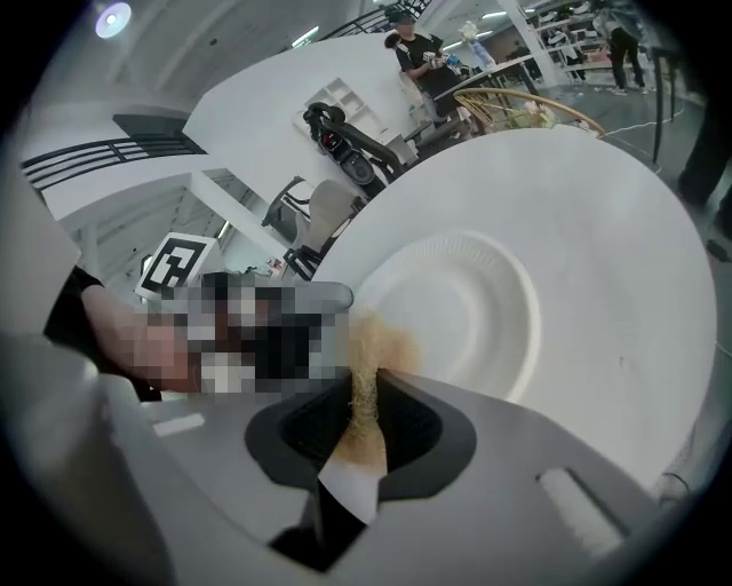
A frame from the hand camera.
**Question:** Distance between the spot at pixel (358, 252) and the spot at pixel (463, 155) please
(Unit: centimeters)
**Answer:** 25.4 cm.

**Question:** Which is the far one, the spot at pixel (463, 204) or the spot at pixel (324, 168)?
**Answer:** The spot at pixel (324, 168).

**Question:** What is the distance between the camera and the spot at pixel (411, 210)? (Unit: centimeters)
**Answer:** 26.9 cm.

**Question:** How far does the spot at pixel (311, 234) lie from the point of view of this shot? (Unit: centimeters)
**Answer:** 109.4 cm.

**Question:** please estimate depth for the spot at pixel (463, 155)
(Unit: centimeters)
**Answer:** 22.3 cm.

**Question:** what is distance of the spot at pixel (358, 252) to the camera
(Unit: centimeters)
**Answer:** 32.7 cm.

**Question:** At what distance from the camera does the spot at pixel (421, 187) appear? (Unit: centimeters)
**Answer:** 27.3 cm.

